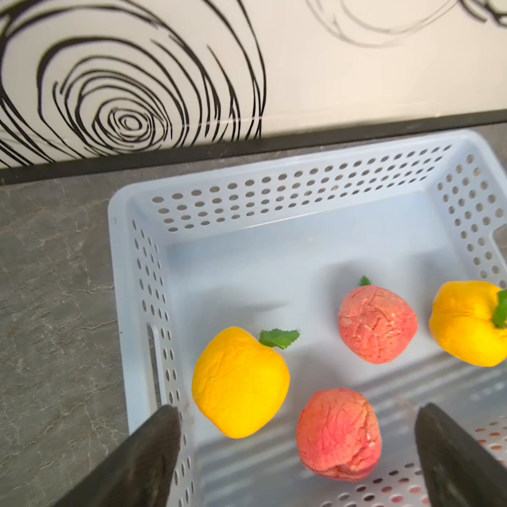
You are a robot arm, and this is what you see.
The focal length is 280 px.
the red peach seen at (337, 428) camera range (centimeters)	19.9
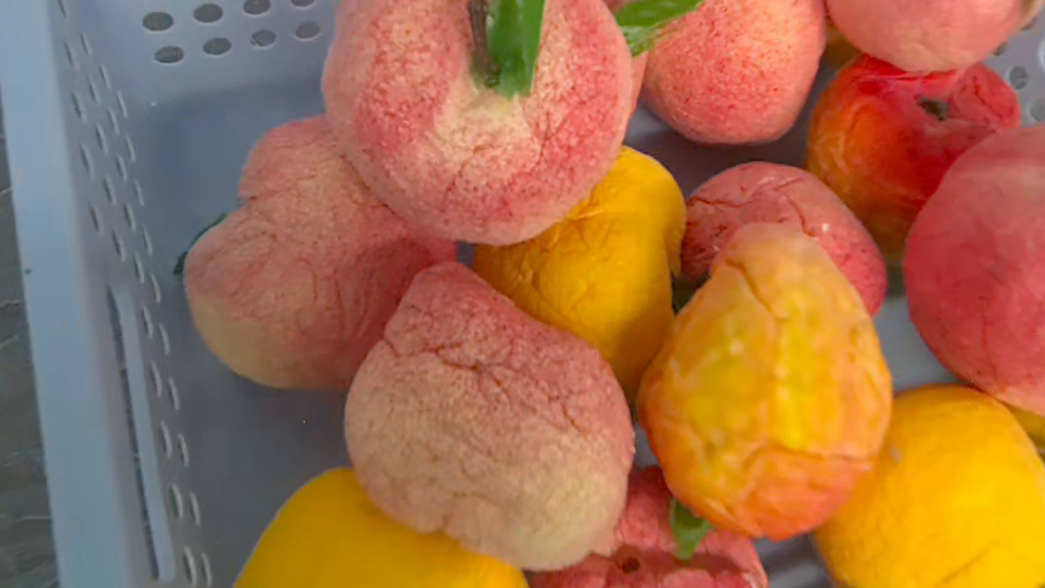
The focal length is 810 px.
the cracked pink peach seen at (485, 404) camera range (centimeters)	16.7
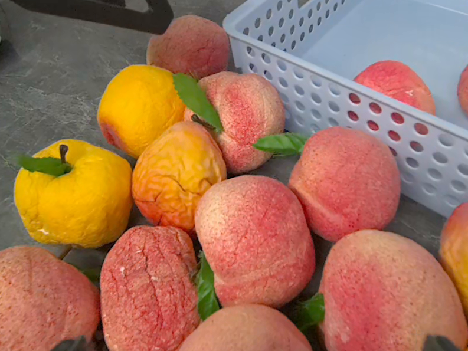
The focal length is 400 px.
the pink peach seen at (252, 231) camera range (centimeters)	20.1
